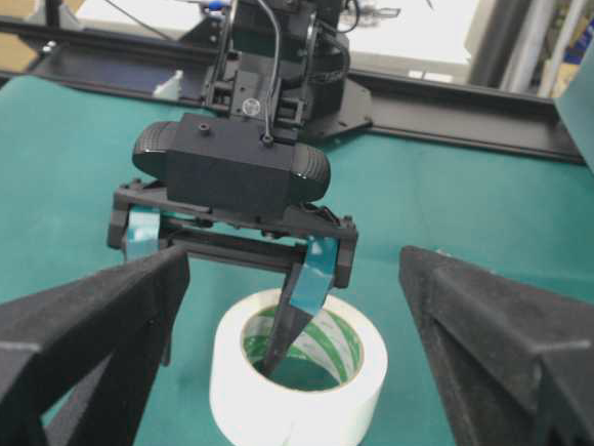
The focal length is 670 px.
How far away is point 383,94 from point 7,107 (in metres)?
0.434

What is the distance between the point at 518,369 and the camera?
0.088 meters

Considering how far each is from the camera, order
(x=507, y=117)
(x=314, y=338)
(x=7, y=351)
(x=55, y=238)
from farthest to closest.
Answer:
(x=507, y=117)
(x=55, y=238)
(x=314, y=338)
(x=7, y=351)

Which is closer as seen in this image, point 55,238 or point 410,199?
point 55,238

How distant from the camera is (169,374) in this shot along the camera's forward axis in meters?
0.426

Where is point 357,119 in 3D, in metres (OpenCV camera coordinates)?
(0.066, -0.113, 0.727)

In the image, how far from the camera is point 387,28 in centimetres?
124.8

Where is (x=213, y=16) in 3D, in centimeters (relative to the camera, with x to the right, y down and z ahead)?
(-10.8, -26.8, 87.3)

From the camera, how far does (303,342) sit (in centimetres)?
43.1

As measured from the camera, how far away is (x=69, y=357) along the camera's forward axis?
9.2 centimetres

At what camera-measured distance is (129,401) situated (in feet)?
0.429

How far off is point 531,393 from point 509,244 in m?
0.538

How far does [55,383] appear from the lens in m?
0.088

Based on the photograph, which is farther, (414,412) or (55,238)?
(55,238)

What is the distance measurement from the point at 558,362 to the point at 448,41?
1.236 m

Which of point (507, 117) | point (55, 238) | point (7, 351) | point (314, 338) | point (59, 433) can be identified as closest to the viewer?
point (7, 351)

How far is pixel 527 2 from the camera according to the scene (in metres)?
2.842

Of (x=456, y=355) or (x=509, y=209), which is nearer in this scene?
(x=456, y=355)

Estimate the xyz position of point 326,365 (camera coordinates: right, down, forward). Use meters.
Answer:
(0.019, 0.093, 0.435)

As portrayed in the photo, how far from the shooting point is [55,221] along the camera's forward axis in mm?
542

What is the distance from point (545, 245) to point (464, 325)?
533mm

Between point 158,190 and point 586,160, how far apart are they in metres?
0.569
